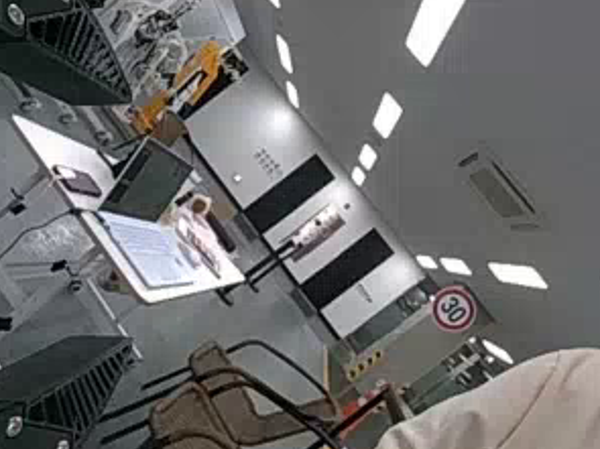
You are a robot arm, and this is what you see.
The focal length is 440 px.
Measured from the phone, is the red-rimmed round sign up or down in the camera frame?
Down
If the phone were picked up and set down at the red-rimmed round sign, which way would it have moved across the image: left or right?
Right
With the gripper fingers opening to 70 cm, is the red-rimmed round sign narrow enough to fit between them? True or false?
True
Would carrying the red-rimmed round sign to the phone move it farther from the camera or closer to the camera?
Closer
